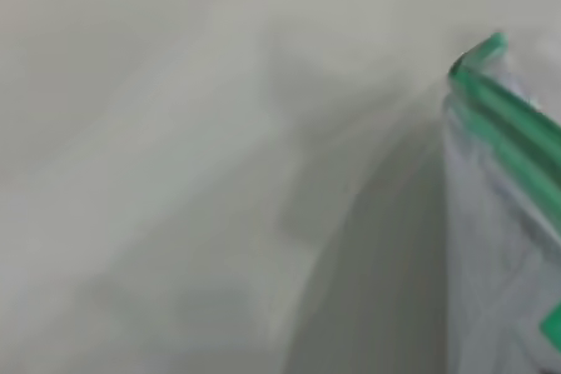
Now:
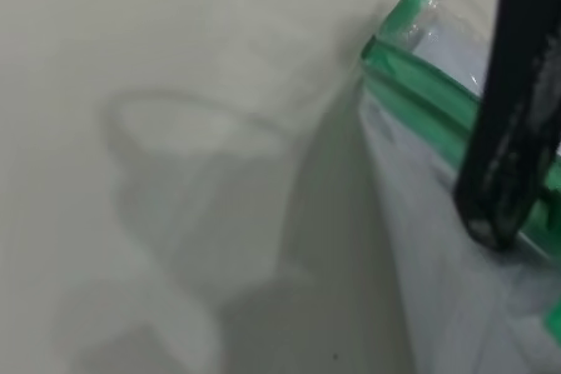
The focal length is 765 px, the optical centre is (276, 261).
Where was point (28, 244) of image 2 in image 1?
[143, 262]
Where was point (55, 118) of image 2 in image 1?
[170, 159]
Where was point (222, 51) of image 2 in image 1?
[313, 119]
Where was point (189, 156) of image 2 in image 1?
[281, 205]
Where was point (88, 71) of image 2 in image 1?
[199, 123]
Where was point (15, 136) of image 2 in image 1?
[136, 171]
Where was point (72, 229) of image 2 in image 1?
[179, 254]
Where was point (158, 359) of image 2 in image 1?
out of view
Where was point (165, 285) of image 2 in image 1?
[256, 312]
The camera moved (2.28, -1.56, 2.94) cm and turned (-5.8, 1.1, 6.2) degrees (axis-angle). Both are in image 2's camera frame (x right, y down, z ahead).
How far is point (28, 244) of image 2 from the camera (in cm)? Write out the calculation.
In image 1: (143, 262)
Lens distortion: small
Without the rotation = (143, 262) rotated by (5.8, -1.1, -6.2) degrees = (124, 200)
Shift in x = 124 − 28 = 96 px
Pixels from centre = 124 − 276 = -152 px
Depth = (focal length × move right − pixels from centre × move ahead) / shift = (765 × 2.28 − (-152) × 2.94) / 96 = (1744.2 − (-446.88)) / 96 = 2191.08 / 96 = 22.8 cm
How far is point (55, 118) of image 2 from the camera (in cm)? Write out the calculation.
In image 1: (170, 159)
Lens distortion: small
Without the rotation = (170, 159) rotated by (5.8, -1.1, -6.2) degrees = (138, 92)
Shift in x = 138 − 55 = 83 px
Pixels from centre = 138 − 276 = -138 px
Depth = (focal length × move right − pixels from centre × move ahead) / shift = (765 × 2.28 − (-138) × 2.94) / 83 = (1744.2 − (-405.72)) / 83 = 2149.92 / 83 = 25.9 cm
